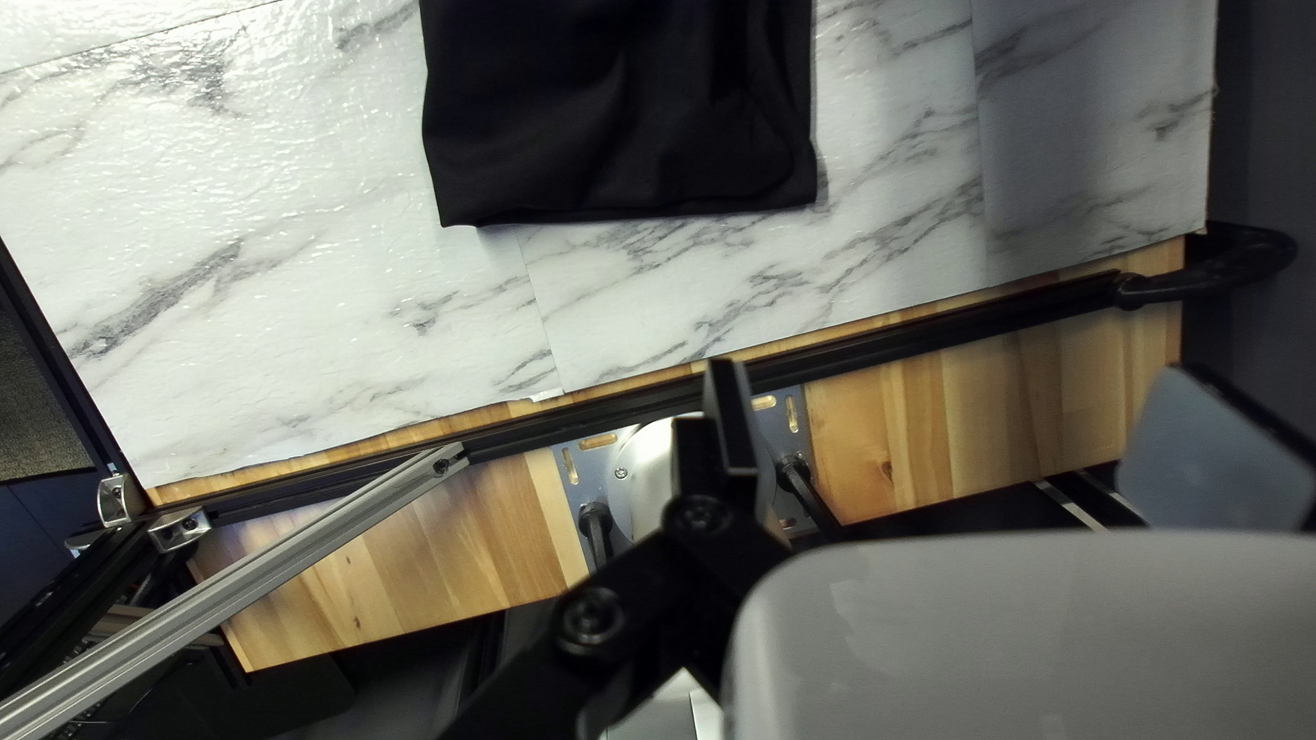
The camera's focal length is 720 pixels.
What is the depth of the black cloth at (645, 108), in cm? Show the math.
Real span: about 23.6 cm
Edges: (423, 113), (810, 106)
Apparent span = sqrt((810 - 423)^2 + (113 - 106)^2) = 387 px
Distance = focal length * real span / apparent span = 720 * 23.6 / 387 = 43.9 cm
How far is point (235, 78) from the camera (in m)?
0.42
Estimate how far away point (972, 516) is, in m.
0.58
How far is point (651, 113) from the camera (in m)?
0.43
